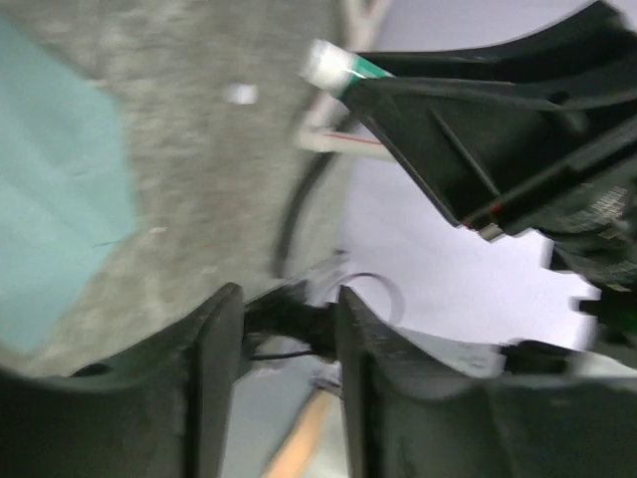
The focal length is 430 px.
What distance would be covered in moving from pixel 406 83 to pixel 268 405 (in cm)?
72.3

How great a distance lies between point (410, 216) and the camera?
0.882 metres

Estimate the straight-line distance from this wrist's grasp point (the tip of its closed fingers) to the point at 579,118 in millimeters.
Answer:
134

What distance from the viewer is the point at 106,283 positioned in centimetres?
36.1

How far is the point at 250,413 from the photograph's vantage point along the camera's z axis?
2.361 ft

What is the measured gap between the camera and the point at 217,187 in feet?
1.535

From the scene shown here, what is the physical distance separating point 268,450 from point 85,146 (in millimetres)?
735

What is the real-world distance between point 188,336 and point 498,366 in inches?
19.54

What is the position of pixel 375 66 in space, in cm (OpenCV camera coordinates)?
(2.4, -7.3, 18.3)

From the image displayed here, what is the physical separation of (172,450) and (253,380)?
66.1cm

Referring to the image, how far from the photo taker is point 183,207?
426 millimetres

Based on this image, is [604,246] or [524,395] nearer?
[524,395]

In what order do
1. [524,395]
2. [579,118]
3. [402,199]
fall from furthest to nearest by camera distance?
[402,199] → [579,118] → [524,395]

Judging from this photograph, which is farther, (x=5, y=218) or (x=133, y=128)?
(x=133, y=128)

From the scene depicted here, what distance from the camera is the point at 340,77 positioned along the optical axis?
176 mm

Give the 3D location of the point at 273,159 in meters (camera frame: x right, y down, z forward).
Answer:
(-0.060, -0.104, 0.564)

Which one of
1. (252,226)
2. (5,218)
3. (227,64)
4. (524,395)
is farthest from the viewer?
(252,226)

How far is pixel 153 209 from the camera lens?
388 mm

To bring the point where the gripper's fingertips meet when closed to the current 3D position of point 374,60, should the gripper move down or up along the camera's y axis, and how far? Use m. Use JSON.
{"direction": "up", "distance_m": 0.097}

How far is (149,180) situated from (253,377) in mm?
422

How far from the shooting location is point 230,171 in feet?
1.587

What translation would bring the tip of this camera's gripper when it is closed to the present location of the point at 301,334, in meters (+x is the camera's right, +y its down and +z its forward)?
(-0.017, 0.126, 0.506)

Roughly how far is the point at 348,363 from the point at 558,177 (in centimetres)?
14.4

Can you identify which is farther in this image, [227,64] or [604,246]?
[227,64]

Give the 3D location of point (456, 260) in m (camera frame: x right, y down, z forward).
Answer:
(0.272, 0.042, 0.857)

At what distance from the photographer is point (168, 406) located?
0.067 m

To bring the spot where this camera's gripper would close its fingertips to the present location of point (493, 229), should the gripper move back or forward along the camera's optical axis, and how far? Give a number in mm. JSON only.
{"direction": "forward", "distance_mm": 54}
